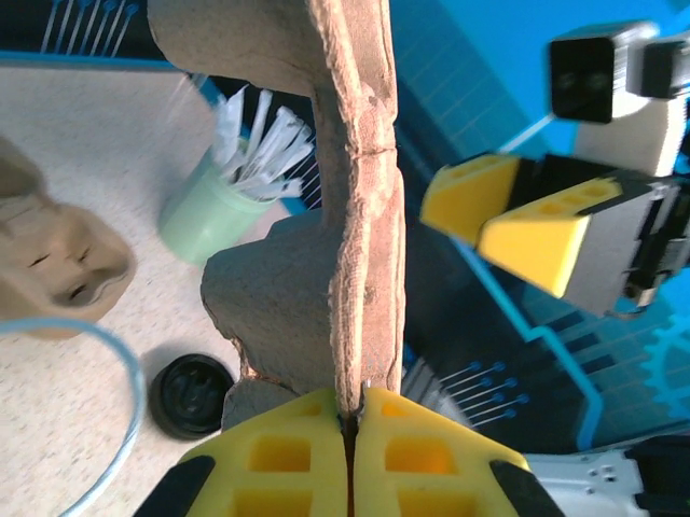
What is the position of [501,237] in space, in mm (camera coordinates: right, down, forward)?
(64, -8, 171)

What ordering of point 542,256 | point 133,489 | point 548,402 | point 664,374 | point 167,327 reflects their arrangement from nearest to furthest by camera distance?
point 542,256, point 133,489, point 167,327, point 664,374, point 548,402

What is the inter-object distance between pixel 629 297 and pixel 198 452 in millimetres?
213

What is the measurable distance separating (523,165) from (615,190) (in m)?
0.06

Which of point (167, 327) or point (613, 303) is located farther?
point (167, 327)

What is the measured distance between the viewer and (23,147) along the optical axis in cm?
50.7

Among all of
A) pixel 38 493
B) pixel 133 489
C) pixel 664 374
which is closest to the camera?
pixel 38 493

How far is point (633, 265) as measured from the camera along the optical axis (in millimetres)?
192

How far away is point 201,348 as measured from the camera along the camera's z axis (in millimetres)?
530

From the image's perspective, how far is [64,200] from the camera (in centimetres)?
50.7

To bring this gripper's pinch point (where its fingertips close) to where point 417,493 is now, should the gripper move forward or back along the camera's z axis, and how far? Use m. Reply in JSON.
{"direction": "back", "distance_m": 0.037}

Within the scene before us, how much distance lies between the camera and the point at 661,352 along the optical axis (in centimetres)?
62.9

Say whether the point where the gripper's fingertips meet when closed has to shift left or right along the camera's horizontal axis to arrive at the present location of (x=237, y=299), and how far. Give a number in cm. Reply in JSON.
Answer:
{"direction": "left", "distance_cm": 3.2}

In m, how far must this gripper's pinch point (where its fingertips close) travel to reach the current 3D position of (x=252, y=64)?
0.08

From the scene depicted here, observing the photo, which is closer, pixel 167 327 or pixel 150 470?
pixel 150 470

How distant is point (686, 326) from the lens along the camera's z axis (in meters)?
0.60

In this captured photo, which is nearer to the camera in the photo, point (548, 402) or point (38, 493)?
point (38, 493)

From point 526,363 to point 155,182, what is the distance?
677mm

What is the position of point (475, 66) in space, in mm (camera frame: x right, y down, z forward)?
(194, -284, 616)

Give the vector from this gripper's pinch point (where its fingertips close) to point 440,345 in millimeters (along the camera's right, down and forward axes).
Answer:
(181, 133, 708)

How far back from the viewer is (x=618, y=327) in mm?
645

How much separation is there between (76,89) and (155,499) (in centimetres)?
71.7

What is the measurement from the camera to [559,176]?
0.23 metres

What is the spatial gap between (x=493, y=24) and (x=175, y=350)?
0.61 metres

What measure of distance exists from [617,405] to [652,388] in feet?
0.20

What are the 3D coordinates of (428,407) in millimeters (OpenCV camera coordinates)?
(154, 275, 768)

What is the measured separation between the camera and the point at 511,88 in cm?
60.5
